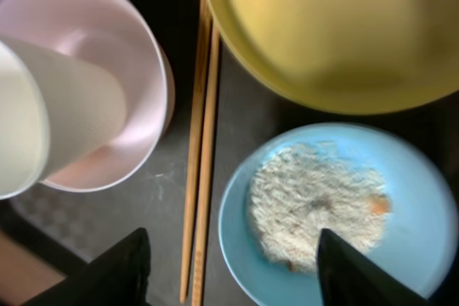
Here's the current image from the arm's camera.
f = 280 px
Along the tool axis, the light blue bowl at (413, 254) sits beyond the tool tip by 5 cm.
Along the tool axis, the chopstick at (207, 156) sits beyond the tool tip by 10 cm.
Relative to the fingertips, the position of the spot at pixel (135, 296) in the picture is lower.
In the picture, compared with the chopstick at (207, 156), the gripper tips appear lower.
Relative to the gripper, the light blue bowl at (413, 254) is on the right.
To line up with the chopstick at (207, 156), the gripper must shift left.
